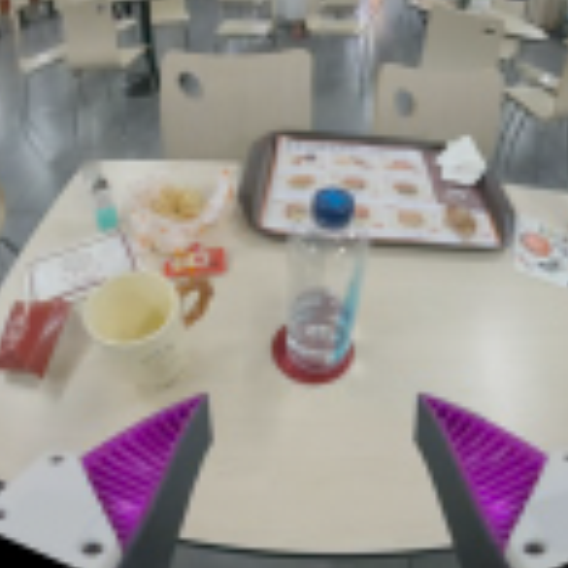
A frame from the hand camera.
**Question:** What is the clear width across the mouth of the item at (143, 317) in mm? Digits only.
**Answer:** 85

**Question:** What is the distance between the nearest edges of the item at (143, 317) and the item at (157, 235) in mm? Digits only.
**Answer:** 123

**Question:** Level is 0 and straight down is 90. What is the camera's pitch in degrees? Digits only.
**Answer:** 49

